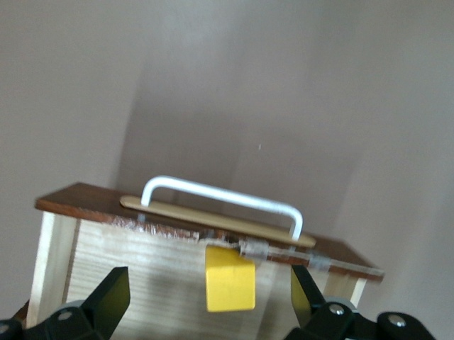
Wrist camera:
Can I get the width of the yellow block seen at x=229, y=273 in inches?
Just about 1.8 in.

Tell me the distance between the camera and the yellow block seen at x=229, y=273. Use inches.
Somewhere near 10.2 in.

